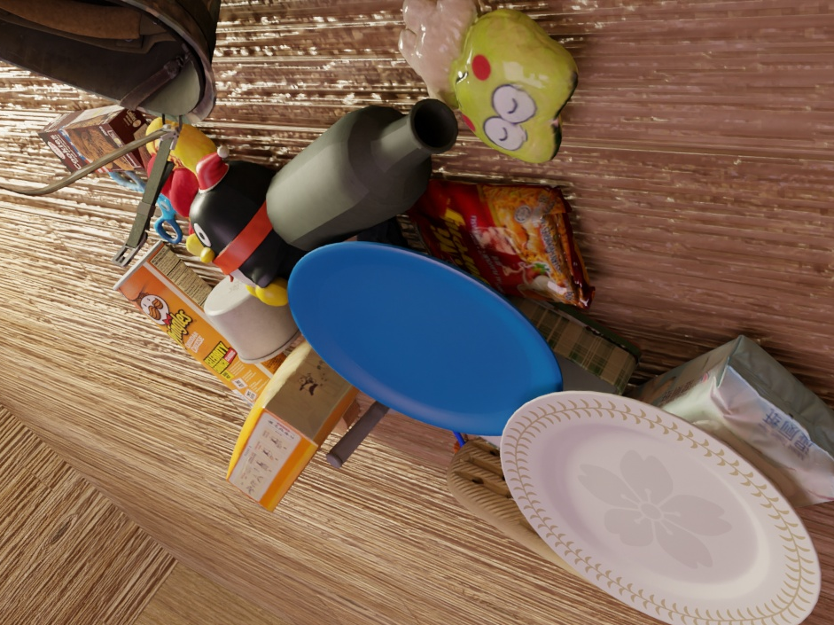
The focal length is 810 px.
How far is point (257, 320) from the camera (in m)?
0.781
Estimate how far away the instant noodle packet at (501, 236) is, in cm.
56.6
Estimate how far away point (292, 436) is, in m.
0.795
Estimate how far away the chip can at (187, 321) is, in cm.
93.7
